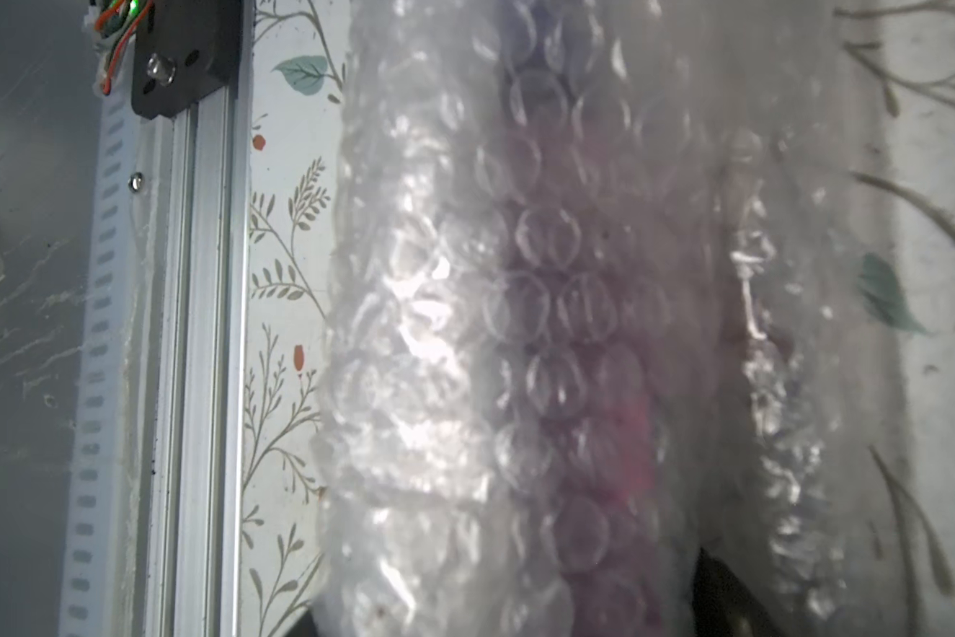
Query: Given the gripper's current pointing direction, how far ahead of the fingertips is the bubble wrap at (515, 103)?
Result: 1.4 centimetres
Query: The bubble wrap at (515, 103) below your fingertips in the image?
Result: no
